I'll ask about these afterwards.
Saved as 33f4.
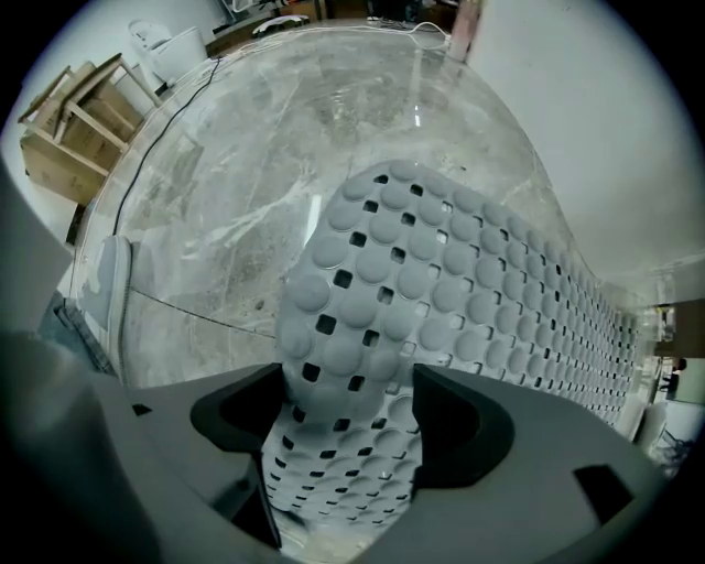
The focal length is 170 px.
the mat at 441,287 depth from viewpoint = 9.5 centimetres.
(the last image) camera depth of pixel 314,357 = 8.6 centimetres.
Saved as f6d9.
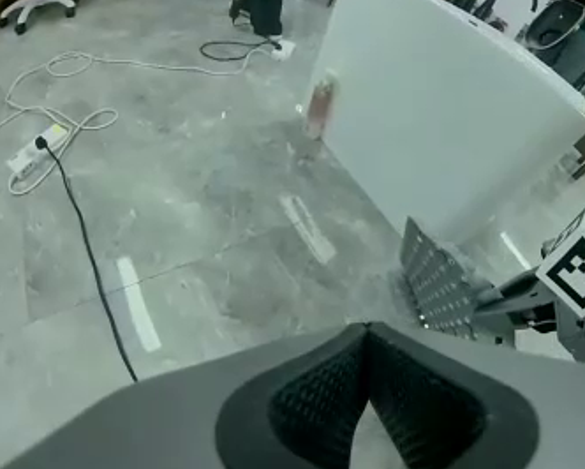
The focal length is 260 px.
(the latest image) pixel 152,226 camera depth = 65.4 centimetres.
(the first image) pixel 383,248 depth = 9.8 centimetres.
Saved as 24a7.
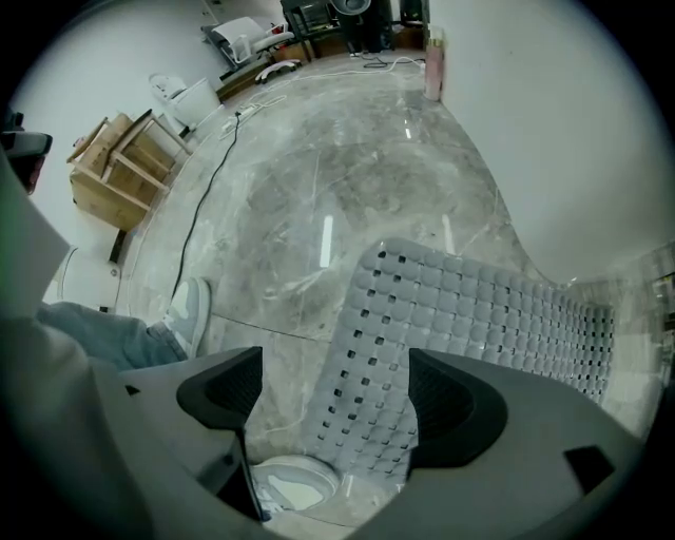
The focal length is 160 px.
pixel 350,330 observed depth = 20.3 centimetres.
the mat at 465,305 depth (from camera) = 17.5 centimetres.
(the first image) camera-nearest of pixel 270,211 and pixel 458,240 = Pixel 458,240.
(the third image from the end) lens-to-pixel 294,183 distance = 13.9 centimetres.
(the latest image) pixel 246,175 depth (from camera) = 37.6 centimetres.
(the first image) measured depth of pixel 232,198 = 14.3 centimetres.
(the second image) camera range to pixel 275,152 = 86.1 centimetres.
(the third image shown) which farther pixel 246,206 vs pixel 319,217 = Pixel 246,206.
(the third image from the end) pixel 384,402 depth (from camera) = 8.4 centimetres.
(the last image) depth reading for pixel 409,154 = 27.1 centimetres.
